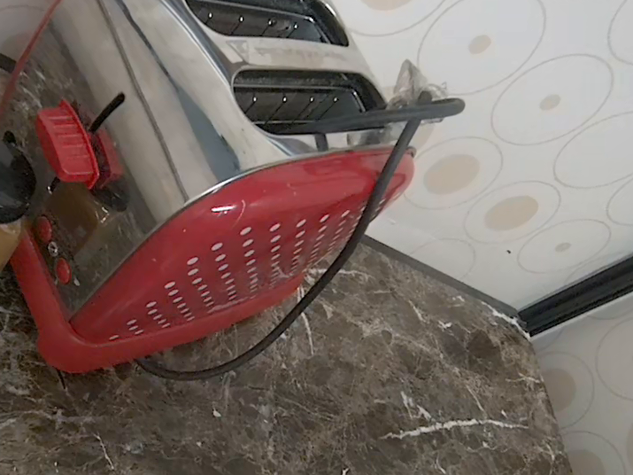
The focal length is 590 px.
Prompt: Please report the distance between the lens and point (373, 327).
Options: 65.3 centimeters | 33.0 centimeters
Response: 65.3 centimeters

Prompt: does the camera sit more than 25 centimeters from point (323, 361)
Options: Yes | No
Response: Yes

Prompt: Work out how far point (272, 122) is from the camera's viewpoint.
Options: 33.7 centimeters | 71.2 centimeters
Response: 33.7 centimeters

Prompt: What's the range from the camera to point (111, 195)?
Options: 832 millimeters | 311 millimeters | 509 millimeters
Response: 311 millimeters

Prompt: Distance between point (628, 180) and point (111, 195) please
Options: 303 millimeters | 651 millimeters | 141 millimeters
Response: 651 millimeters

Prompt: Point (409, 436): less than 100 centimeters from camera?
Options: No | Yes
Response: Yes

